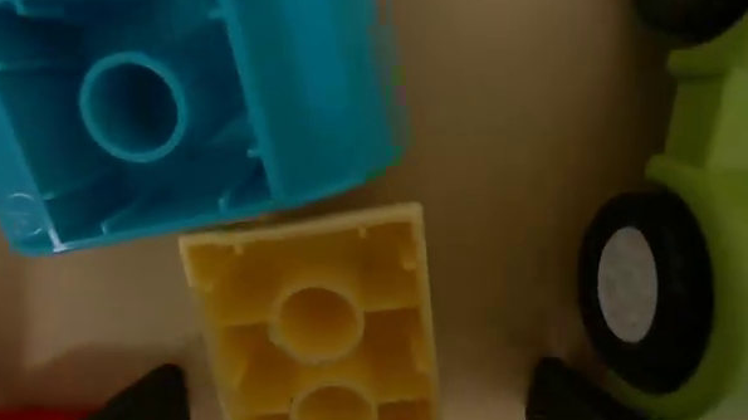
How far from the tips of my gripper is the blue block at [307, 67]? 0.06 meters
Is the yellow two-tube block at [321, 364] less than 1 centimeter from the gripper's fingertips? no
